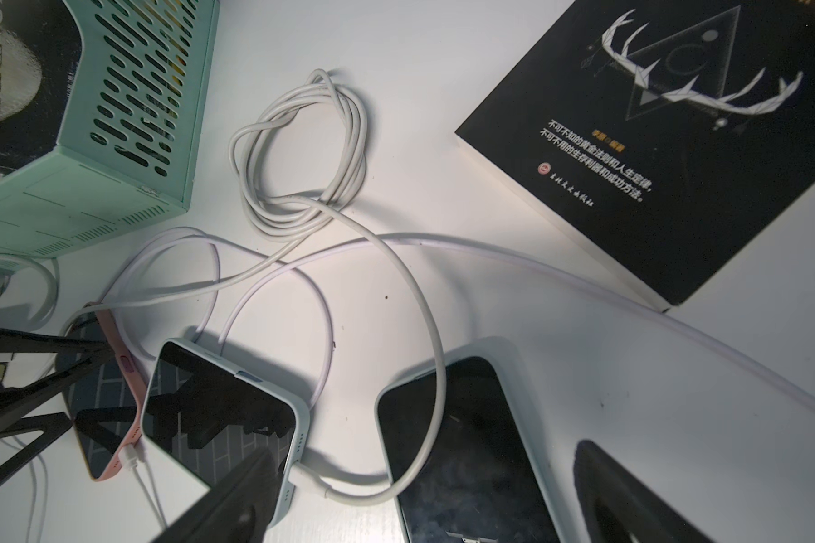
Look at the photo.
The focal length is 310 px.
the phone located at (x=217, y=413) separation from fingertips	18.0 centimeters.
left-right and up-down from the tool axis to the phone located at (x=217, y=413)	13.7 centimeters to the left and 8.0 centimeters down.
